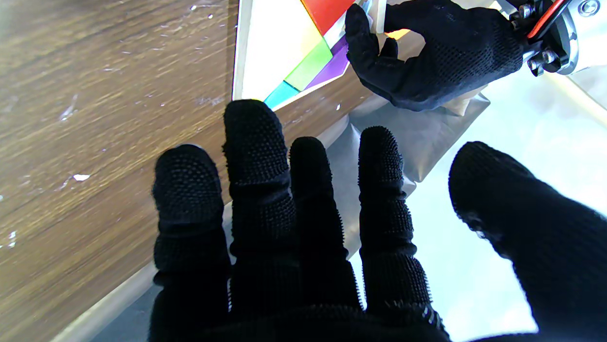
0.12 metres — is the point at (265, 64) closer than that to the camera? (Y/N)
N.
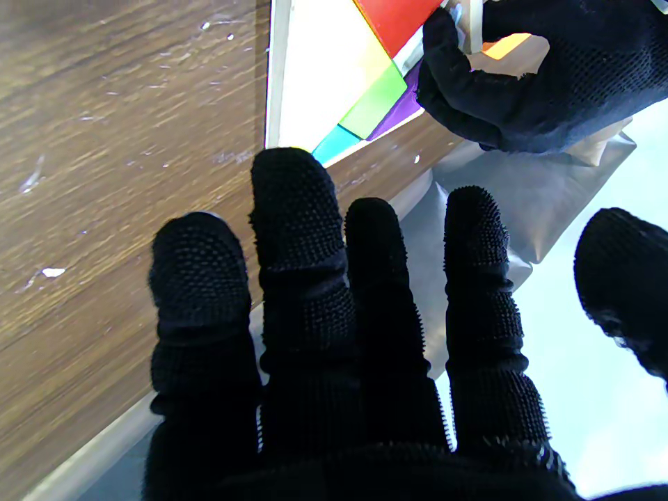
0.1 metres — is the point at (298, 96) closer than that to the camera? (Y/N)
N.
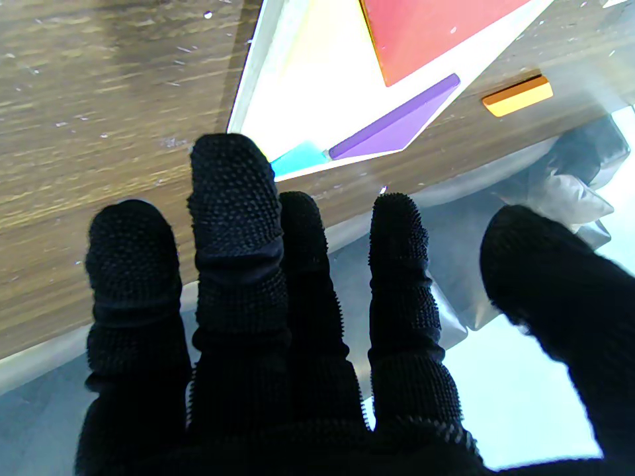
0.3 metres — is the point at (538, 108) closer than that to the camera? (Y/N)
N.
